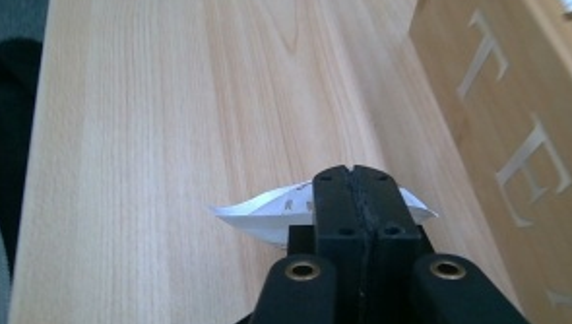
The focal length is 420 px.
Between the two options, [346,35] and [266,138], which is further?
[346,35]

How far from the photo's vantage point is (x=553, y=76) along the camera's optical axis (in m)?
0.124

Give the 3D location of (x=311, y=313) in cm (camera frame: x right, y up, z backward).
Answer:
(0.4, -2.2, -6.1)

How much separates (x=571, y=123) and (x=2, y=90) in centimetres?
30.6

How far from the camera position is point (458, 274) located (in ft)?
0.228

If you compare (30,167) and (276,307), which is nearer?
(276,307)

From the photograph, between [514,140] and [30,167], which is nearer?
[514,140]

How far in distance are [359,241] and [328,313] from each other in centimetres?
2.0

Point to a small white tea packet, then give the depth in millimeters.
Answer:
(268, 206), 132 millimeters

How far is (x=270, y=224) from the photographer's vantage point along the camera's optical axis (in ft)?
0.433

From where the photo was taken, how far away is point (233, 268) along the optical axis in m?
0.162

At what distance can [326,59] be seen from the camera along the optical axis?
0.220 metres

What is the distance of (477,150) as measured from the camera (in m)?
0.172

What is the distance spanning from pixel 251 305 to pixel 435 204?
0.086m

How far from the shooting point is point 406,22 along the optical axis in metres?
0.235

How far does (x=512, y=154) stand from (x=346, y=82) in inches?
3.55

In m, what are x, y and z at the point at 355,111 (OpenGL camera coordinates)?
(0.034, 0.024, -0.202)

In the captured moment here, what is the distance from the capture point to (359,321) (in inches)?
3.19
